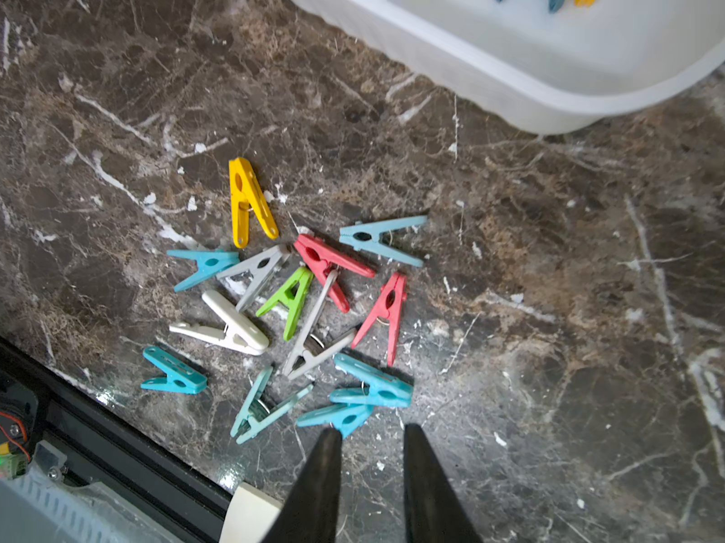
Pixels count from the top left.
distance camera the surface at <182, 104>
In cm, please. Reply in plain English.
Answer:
Somewhere near 22.8 cm.
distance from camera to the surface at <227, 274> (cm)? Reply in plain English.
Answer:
Approximately 21.8 cm.
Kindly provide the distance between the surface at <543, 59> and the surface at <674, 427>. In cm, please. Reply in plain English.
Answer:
They're about 20.6 cm apart.
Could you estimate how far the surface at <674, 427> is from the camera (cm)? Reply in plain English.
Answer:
It's about 16.7 cm away.
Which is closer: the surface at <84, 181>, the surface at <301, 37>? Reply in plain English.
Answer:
The surface at <301, 37> is the nearer one.
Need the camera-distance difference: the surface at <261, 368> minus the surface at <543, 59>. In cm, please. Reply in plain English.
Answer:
The surface at <261, 368> is 6.8 cm farther back.
